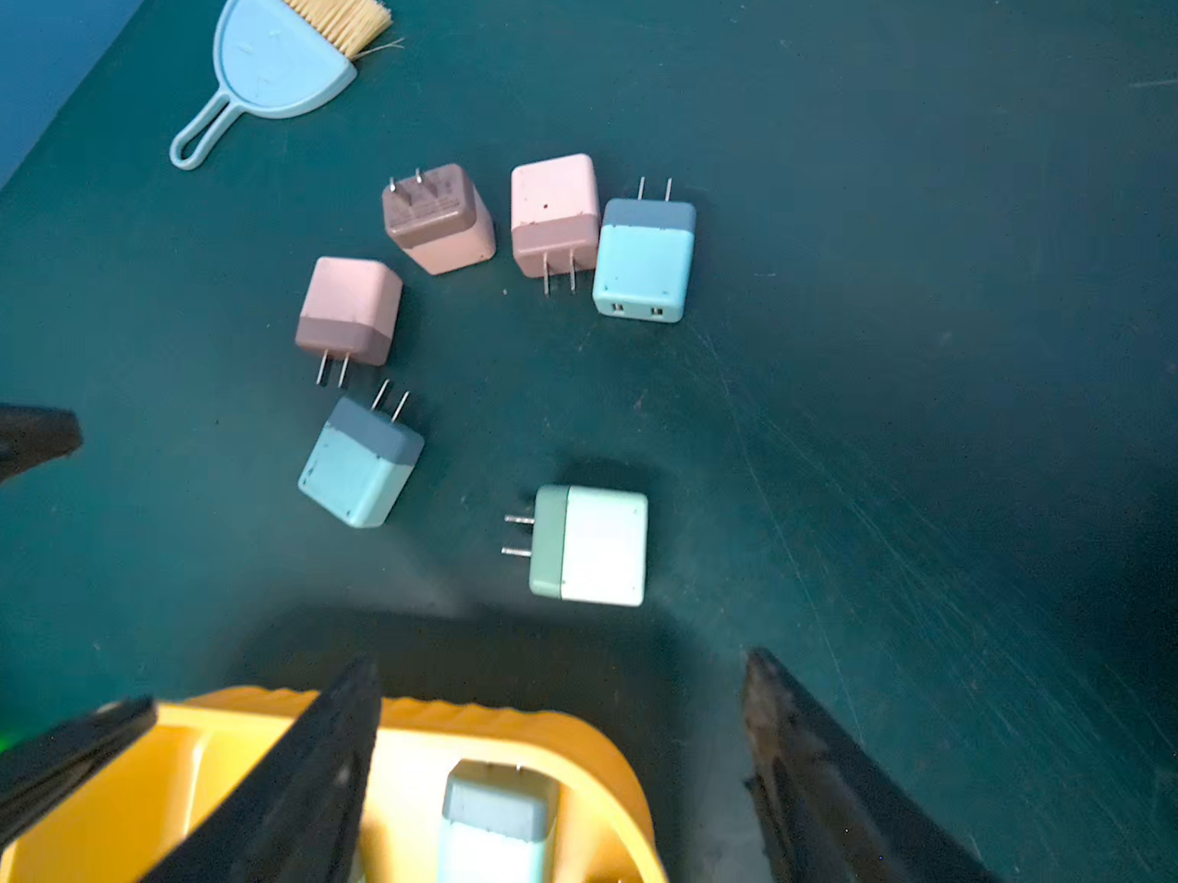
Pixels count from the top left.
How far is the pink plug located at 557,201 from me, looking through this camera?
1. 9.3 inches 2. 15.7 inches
1. 9.3 inches
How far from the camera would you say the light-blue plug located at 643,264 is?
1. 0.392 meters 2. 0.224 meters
2. 0.224 meters
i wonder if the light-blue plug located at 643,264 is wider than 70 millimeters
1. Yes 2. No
2. No
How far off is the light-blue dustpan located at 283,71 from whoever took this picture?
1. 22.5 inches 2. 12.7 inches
2. 12.7 inches
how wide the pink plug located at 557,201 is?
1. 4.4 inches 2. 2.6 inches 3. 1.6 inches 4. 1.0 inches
3. 1.6 inches
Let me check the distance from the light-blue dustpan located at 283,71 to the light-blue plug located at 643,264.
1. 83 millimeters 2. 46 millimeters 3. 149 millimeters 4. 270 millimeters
4. 270 millimeters
